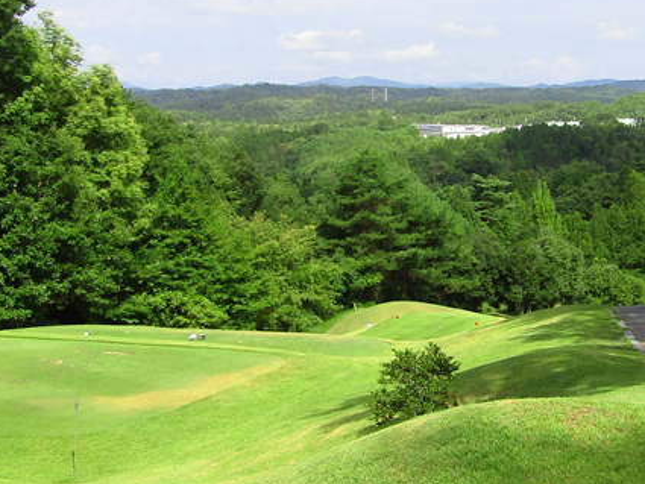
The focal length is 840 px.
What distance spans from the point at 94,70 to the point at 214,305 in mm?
13744

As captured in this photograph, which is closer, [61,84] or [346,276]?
[61,84]

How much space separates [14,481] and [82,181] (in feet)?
81.6

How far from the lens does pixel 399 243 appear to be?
6327 centimetres

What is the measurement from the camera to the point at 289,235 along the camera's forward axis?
176ft

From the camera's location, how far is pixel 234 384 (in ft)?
70.3

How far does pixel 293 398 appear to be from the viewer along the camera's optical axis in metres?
19.9

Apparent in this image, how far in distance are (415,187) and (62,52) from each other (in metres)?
38.5

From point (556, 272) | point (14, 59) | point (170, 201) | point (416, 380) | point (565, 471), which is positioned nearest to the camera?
point (565, 471)

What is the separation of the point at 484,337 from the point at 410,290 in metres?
44.7

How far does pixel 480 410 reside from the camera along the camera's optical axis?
934cm

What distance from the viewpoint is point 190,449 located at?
16.5 meters

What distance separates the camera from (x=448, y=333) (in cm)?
3752

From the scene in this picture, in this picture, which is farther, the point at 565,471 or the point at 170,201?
the point at 170,201

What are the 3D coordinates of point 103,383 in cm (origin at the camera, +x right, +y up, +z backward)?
(-543, -347, -2112)

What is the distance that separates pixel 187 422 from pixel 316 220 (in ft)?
172

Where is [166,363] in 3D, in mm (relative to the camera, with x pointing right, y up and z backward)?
(-4303, -3298, -23364)

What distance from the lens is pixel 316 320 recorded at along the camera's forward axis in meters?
52.5

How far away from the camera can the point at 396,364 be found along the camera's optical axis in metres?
13.1

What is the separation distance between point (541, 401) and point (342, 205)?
56305mm

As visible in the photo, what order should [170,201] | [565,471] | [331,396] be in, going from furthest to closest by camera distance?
[170,201] > [331,396] > [565,471]

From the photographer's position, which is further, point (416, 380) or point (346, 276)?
point (346, 276)

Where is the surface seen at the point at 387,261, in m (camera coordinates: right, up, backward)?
(4.81, -1.38, -62.70)
